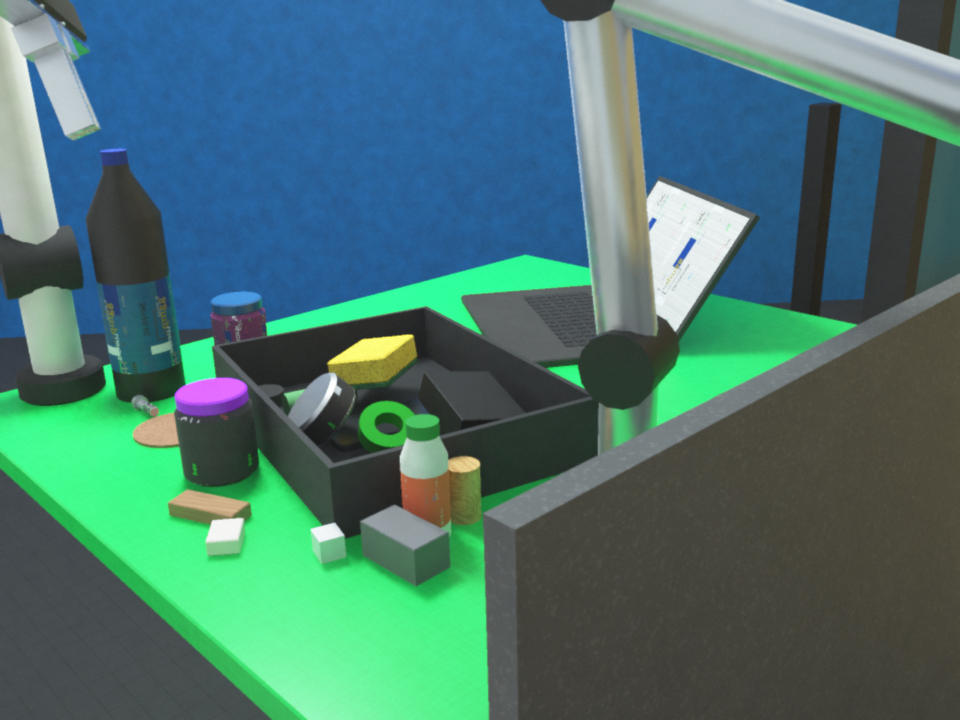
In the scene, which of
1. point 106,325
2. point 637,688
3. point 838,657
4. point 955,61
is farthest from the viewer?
point 106,325

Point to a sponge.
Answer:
[375, 362]

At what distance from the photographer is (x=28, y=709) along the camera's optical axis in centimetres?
193.2

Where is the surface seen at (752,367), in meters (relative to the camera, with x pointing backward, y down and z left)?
(-1.237, 0.010, -0.365)

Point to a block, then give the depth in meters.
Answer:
(328, 543), 0.808 meters

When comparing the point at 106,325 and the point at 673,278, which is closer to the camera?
the point at 106,325

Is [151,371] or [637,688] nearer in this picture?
[637,688]

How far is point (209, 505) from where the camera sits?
886 mm

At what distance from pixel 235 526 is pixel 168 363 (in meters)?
0.40

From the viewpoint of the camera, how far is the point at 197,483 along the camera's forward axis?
949 millimetres

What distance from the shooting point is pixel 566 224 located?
14.154 feet

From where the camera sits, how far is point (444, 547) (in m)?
0.79

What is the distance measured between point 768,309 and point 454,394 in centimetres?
68.7

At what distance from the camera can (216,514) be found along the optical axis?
2.861 feet

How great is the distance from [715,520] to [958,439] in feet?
1.28

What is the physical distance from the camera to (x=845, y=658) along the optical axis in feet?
2.37

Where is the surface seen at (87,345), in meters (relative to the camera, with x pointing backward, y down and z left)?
(-4.179, -0.066, 1.778)

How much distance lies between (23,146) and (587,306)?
82.6 cm

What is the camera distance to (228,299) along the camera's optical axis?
3.923 feet
